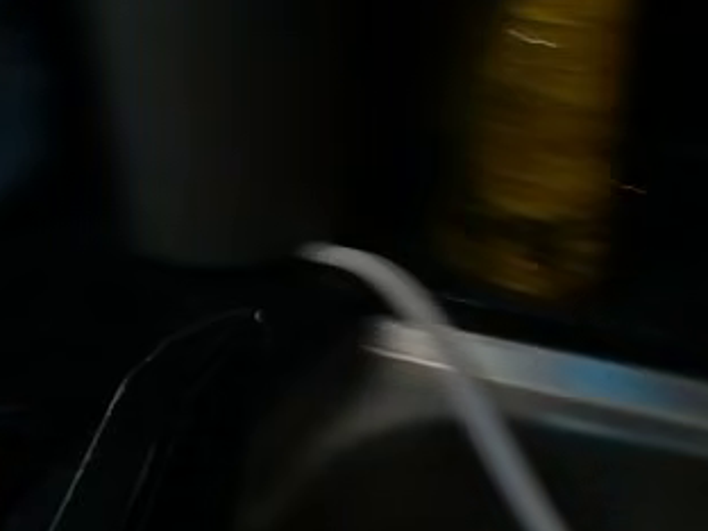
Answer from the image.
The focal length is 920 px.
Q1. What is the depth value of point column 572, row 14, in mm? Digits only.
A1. 389

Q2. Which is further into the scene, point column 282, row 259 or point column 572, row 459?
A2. point column 282, row 259

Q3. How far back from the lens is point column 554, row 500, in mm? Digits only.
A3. 395

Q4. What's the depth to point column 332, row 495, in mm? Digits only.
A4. 380

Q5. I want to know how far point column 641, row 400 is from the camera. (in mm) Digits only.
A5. 388

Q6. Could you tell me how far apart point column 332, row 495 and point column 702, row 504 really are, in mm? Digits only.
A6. 152

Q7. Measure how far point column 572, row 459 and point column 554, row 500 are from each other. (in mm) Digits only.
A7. 19

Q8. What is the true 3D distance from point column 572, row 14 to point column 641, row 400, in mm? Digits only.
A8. 169

